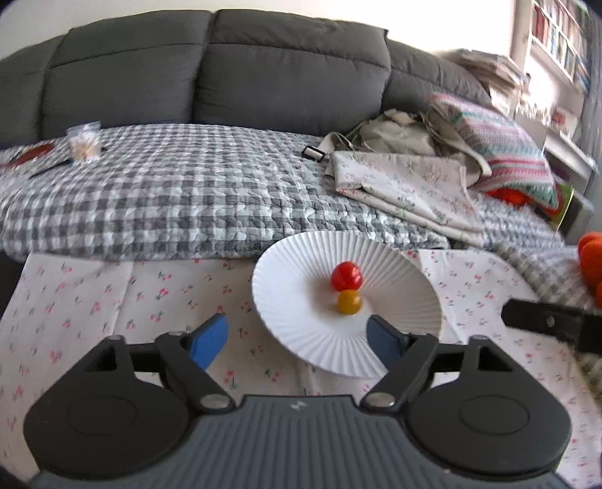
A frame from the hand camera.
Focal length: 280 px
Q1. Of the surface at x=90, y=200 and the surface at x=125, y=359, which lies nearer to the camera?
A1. The surface at x=125, y=359 is in front.

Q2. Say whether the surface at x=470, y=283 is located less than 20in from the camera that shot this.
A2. Yes

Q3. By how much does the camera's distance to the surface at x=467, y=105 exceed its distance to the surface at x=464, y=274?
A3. Roughly 8.7in.

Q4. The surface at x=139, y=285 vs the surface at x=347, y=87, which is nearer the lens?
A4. The surface at x=139, y=285 is the nearer one.

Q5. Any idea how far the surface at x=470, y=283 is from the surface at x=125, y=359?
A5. About 17.7in, straight-line.

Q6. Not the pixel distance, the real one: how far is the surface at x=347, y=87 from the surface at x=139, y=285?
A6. 30.0in or so.

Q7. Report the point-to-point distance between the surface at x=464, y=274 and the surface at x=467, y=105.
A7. Around 21.7in, point to point.

